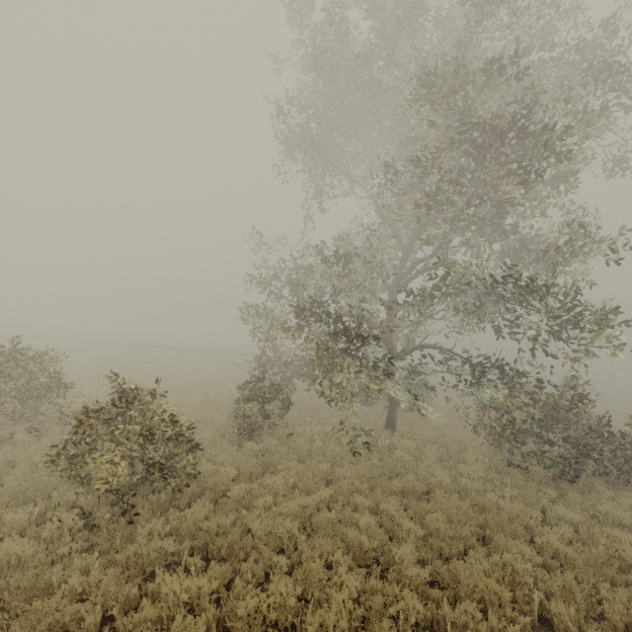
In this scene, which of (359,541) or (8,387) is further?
(8,387)

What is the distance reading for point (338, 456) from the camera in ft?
35.8

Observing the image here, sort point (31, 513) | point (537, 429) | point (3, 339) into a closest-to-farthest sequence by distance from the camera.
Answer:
point (31, 513) → point (537, 429) → point (3, 339)

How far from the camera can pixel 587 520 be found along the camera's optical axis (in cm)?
823

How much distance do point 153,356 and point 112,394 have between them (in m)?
25.1

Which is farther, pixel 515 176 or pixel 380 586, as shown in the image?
pixel 515 176

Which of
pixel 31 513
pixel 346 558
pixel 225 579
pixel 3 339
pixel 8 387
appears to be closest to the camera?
pixel 225 579

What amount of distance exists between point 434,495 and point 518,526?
6.58 feet

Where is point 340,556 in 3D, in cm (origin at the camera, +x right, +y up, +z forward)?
(47, -468, 616)

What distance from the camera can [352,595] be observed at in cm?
532

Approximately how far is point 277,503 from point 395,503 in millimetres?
3116

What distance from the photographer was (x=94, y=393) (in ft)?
48.8

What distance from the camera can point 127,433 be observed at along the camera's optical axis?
6.54m

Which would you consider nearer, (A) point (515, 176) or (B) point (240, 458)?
(A) point (515, 176)

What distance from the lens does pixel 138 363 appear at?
24391 mm

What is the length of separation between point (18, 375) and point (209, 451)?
272 inches

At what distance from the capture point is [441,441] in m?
13.5

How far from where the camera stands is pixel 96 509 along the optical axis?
694cm

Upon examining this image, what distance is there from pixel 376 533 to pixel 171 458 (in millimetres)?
4989

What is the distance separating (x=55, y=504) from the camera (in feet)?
21.0

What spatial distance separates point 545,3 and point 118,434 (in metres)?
17.7
